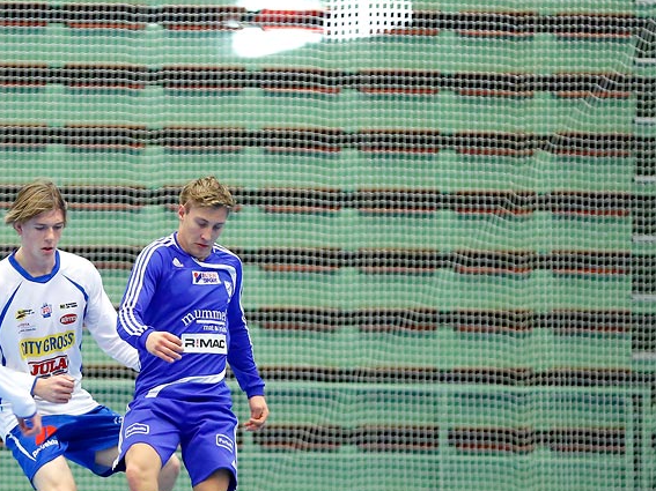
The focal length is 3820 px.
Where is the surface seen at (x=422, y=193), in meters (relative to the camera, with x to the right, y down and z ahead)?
(0.77, -0.42, 30.98)

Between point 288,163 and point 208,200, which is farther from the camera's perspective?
point 288,163

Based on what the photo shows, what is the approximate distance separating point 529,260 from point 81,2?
4168mm

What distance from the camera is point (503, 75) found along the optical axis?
31142 mm

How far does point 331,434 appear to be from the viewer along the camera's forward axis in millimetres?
30106

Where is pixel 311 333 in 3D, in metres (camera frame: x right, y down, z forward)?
(-0.13, 0.71, 30.73)

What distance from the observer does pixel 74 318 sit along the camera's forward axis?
1721 cm

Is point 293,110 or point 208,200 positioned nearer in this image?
point 208,200

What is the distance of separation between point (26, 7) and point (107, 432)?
43.0ft

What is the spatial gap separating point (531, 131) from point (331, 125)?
1.62 m

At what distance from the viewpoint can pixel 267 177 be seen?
102ft

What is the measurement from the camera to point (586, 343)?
3067 cm

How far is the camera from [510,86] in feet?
102

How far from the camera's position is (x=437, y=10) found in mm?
31253

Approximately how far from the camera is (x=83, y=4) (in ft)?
101

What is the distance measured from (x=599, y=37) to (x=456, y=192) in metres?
1.76

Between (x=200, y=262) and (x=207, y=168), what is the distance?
13.1 m

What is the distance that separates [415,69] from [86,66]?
2.70 m

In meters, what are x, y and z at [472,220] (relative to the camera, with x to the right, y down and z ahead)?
(1.17, -0.21, 30.96)

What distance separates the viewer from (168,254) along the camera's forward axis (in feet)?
57.9
